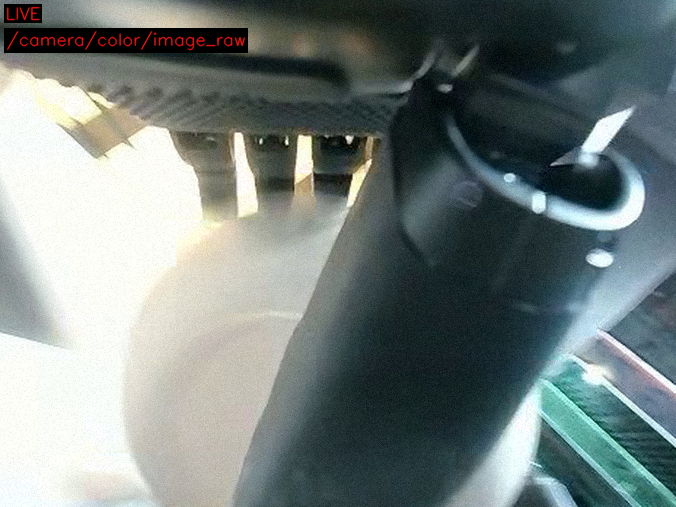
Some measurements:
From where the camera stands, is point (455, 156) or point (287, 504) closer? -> point (455, 156)
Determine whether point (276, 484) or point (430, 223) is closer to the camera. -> point (430, 223)
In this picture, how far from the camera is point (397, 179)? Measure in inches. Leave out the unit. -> 2
